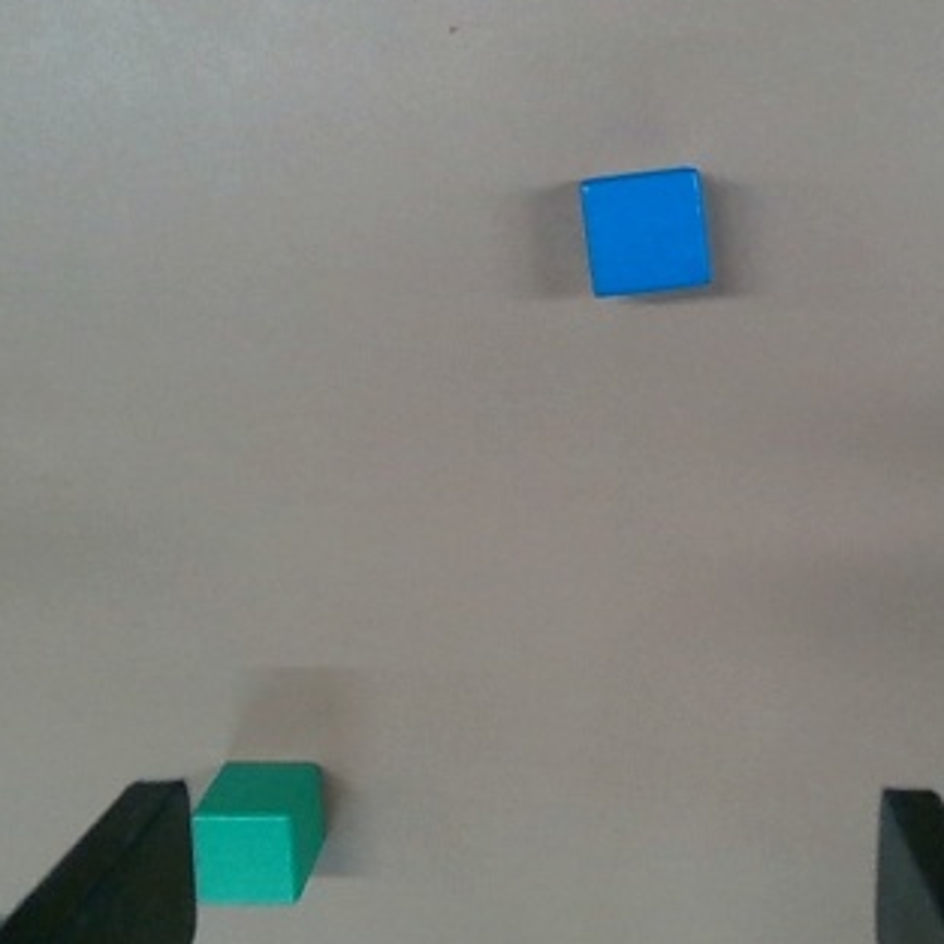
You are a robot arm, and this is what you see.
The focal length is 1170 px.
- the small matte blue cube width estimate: 5.2 centimeters
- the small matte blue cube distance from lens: 49.0 centimeters
